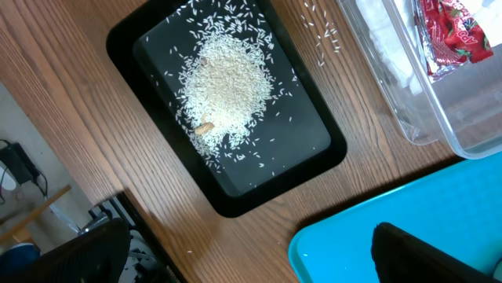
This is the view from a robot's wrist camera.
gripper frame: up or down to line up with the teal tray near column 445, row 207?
Down
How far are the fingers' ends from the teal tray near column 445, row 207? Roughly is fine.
Roughly 376 mm
